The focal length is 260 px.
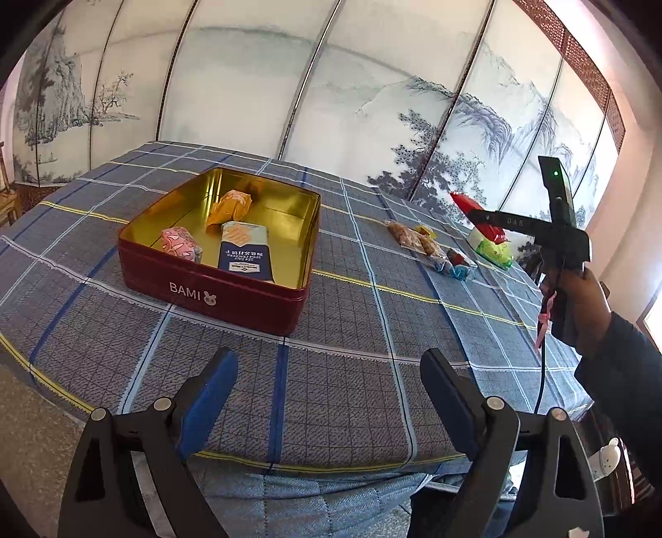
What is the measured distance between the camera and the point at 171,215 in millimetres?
258

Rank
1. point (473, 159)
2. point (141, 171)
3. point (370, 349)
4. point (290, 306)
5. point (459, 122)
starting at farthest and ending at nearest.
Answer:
point (473, 159), point (459, 122), point (141, 171), point (370, 349), point (290, 306)

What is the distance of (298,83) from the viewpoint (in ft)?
2.087

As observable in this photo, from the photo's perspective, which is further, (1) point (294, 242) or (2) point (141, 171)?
(2) point (141, 171)

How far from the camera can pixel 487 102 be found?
2.130 feet

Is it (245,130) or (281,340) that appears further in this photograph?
(245,130)

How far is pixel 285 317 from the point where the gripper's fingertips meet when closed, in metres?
0.075

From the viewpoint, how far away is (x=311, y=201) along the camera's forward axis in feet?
1.223

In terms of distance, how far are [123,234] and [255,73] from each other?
2.525 ft

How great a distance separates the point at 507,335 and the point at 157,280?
18.98 inches

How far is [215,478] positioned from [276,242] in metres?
0.275

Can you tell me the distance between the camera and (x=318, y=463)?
13.8 cm

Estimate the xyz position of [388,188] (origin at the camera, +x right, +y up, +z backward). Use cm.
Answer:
(21.8, 34.5, -88.1)

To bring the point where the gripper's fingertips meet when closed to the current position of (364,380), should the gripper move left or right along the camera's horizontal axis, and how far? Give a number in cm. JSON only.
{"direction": "right", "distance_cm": 3.0}

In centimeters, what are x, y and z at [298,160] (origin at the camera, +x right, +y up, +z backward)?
(-10.7, 41.8, -81.0)

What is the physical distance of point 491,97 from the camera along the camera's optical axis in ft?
2.078

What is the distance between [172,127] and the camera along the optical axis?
2.190ft

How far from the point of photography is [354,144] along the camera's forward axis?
77.8 cm

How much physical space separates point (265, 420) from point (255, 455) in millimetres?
26

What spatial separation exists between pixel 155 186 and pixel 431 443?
1.675 ft

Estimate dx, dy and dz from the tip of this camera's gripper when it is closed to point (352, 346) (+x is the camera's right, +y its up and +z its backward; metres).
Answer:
(0.022, -0.025, -0.098)

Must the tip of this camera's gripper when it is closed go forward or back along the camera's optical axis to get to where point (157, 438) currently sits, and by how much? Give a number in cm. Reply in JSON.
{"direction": "back", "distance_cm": 8.0}

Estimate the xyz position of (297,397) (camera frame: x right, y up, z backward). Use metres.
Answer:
(-0.023, -0.084, -0.171)

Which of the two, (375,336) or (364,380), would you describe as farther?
(375,336)

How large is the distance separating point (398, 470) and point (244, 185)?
406 millimetres

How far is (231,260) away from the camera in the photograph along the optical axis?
236 mm

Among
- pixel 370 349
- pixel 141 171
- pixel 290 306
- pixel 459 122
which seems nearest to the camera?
pixel 290 306
